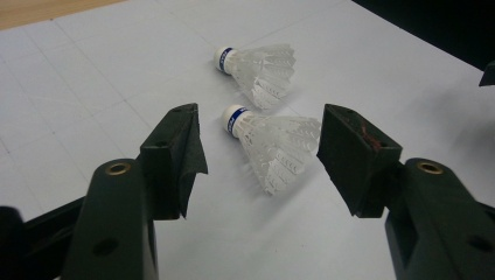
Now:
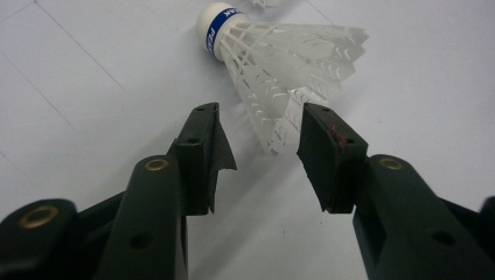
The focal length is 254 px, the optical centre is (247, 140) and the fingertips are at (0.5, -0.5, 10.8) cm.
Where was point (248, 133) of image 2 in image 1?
[252, 182]
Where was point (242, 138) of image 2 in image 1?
[246, 185]
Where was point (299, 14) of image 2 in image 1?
[284, 113]
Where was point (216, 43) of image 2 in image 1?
[234, 126]
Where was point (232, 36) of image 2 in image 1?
[244, 122]
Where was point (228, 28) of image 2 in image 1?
[242, 117]
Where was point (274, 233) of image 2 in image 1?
[268, 251]
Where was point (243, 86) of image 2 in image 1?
[250, 149]
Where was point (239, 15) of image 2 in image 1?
[248, 111]
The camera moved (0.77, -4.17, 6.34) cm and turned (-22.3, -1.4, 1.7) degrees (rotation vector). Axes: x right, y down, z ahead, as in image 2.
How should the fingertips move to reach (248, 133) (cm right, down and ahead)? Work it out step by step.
Same point in image 1: (252, 182)
Lens distortion: small
Without the rotation = (252, 182) rotated by (22.3, 1.4, -1.7) degrees = (258, 82)
Shift in y = 82 - 133 = -51 px
Pixels from centre = 82 - 140 = -58 px
Depth = (focal length * move down - pixels from centre * move ahead) / shift = (254 * (-4.17) - (-58) * 6.34) / (-51) = (-1059.18 - (-367.72)) / (-51) = -691.46 / (-51) = 13.6 cm
Right of the camera = (x - centre x) * depth / focal length = (248 - 247) * 13.6 / 254 = 0.1 cm
Down from the camera = (y - centre y) * depth / focal length = (133 - 140) * 13.6 / 254 = -0.4 cm
From the fingertips = (right, down, depth) - fingertips = (0.1, -0.4, 13.6) - (0.5, -0.5, 10.8) = (-0.4, 0.1, 2.8) cm
Is that point where the fingertips would close? no
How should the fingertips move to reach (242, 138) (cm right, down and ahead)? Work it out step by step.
Same point in image 1: (246, 185)
Lens distortion: small
Without the rotation = (246, 185) rotated by (22.3, 1.4, -1.7) degrees = (252, 85)
Shift in y = 85 - 138 = -53 px
Pixels from centre = 85 - 140 = -55 px
Depth = (focal length * move down - pixels from centre * move ahead) / shift = (254 * (-4.17) - (-55) * 6.34) / (-53) = (-1059.18 - (-348.7)) / (-53) = -710.48 / (-53) = 13.4 cm
Right of the camera = (x - centre x) * depth / focal length = (242 - 247) * 13.4 / 254 = -0.3 cm
Down from the camera = (y - centre y) * depth / focal length = (138 - 140) * 13.4 / 254 = -0.1 cm
From the fingertips = (right, down, depth) - fingertips = (-0.3, -0.1, 13.4) - (0.5, -0.5, 10.8) = (-0.8, 0.4, 2.6) cm
Is that point where the fingertips would close? no
